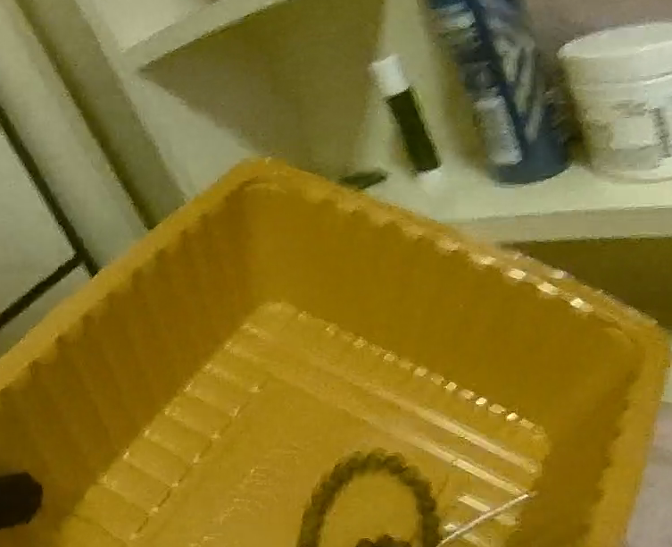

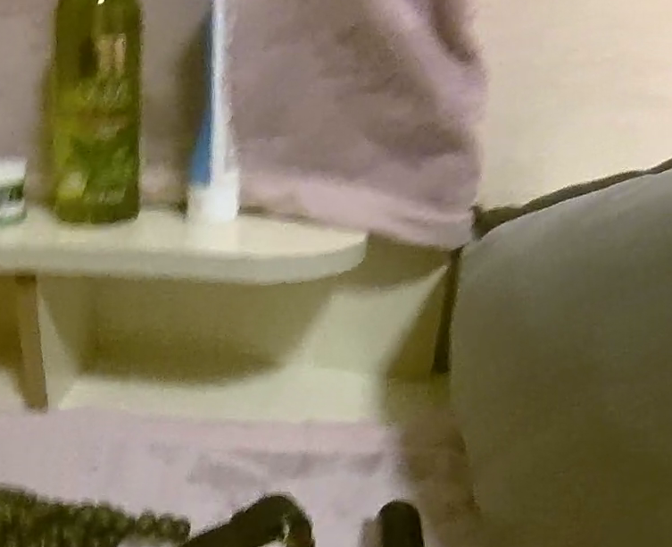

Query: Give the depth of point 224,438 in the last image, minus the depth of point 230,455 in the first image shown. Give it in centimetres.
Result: 7.1cm.
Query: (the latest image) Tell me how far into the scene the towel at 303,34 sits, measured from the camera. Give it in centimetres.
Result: 35.1cm.
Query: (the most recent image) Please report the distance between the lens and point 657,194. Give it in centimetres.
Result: 23.0cm.
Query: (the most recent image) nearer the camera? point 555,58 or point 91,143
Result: Point 91,143.
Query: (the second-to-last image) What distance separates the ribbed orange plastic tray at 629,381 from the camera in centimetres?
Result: 24.7cm.
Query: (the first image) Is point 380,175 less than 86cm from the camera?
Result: Yep.
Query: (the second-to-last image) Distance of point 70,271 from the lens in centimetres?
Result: 53.6cm.
